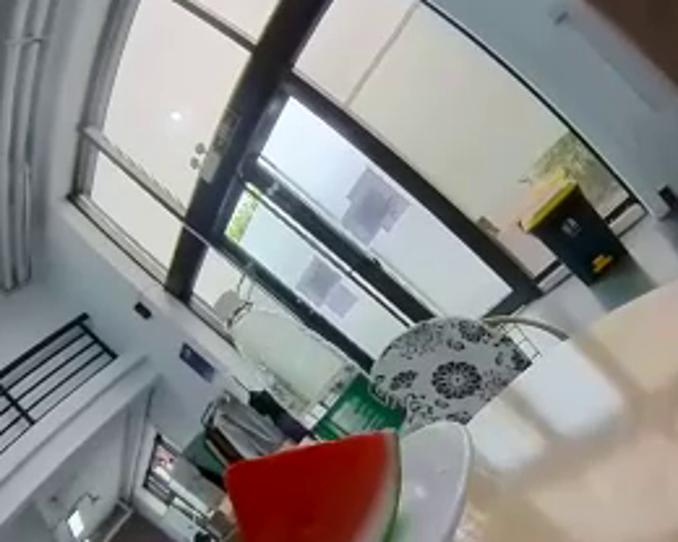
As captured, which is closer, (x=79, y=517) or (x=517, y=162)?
(x=517, y=162)

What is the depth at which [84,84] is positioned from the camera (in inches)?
140.71

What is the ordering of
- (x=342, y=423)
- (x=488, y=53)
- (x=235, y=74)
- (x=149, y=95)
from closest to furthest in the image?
1. (x=342, y=423)
2. (x=488, y=53)
3. (x=235, y=74)
4. (x=149, y=95)

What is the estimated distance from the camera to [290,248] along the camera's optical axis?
132.99 inches

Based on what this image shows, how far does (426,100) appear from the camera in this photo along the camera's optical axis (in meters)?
2.50

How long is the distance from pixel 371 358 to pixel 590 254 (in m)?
2.07

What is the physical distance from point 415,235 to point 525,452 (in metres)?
2.62

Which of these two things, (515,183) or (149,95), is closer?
(515,183)

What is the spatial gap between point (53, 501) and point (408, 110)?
572.2 centimetres

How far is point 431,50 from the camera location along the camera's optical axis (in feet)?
7.75

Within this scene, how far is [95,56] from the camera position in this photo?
344.7 cm

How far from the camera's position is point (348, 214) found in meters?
3.05

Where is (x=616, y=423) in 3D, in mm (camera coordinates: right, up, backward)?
(198, -102, -224)

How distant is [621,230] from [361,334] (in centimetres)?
218.1

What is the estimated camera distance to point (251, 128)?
10.058ft

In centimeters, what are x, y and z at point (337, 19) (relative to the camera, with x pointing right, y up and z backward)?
(-5.0, 167.8, -255.4)

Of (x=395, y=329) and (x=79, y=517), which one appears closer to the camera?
(x=395, y=329)

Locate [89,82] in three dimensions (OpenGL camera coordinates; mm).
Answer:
(-2415, 1909, -3607)

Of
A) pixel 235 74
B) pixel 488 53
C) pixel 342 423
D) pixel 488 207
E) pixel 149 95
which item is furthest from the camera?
pixel 149 95

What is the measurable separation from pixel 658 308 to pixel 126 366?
5.05m

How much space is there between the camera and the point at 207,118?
325.5cm

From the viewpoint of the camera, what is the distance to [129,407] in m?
4.46

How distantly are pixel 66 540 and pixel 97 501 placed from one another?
74.6 centimetres
